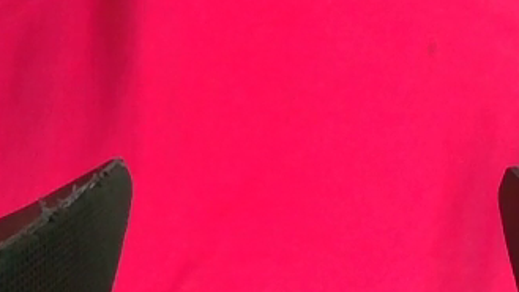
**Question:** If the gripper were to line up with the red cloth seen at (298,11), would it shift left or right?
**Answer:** left

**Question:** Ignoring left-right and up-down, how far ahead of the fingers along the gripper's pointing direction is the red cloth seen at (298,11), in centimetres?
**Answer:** 20.3 centimetres

